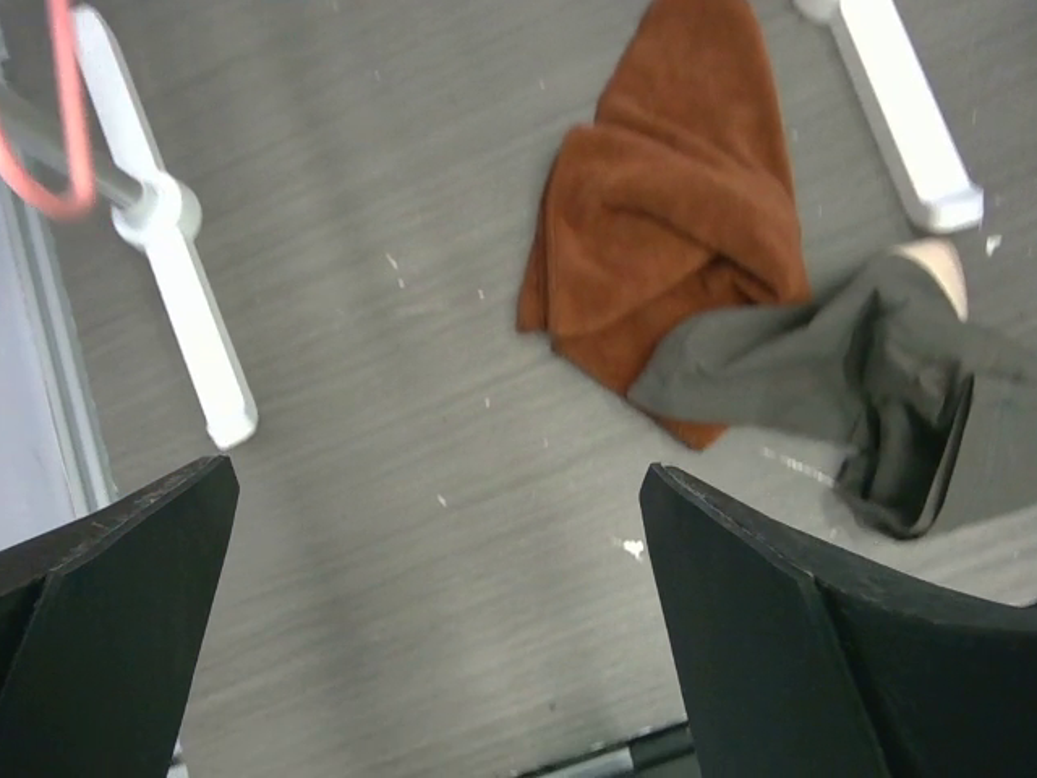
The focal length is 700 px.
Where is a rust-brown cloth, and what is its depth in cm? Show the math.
Location: (666, 219)
Edges: (539, 214), (790, 175)
Span in pixels = sqrt((790 - 539)^2 + (214 - 175)^2) = 254 px
Actual span ≈ 15.9 cm
Distance = focal length * actual span / span in pixels = 700 * 15.9 / 254 = 43.8 cm
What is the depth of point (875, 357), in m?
0.362
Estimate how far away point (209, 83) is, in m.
0.540
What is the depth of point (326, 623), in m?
0.455
